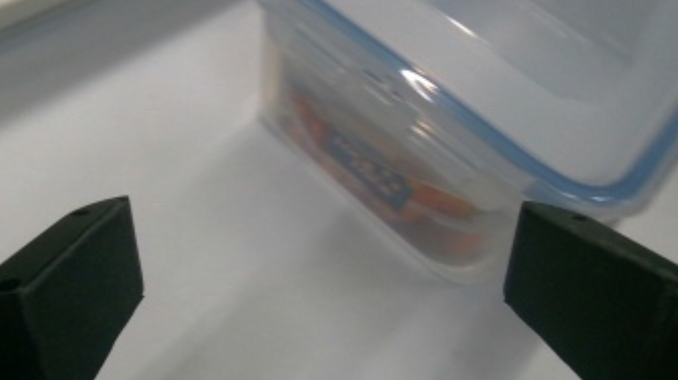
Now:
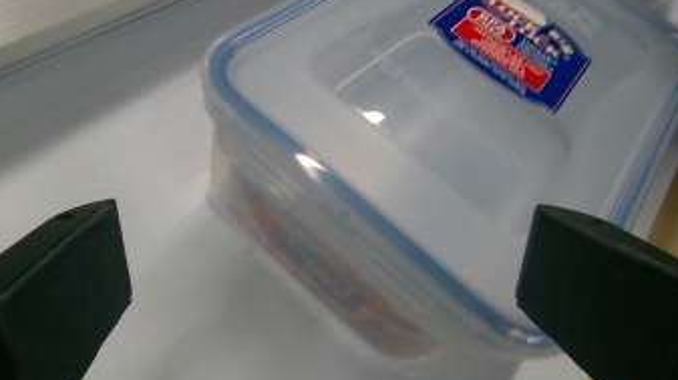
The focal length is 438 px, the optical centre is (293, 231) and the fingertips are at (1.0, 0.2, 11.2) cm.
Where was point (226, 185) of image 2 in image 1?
[276, 93]
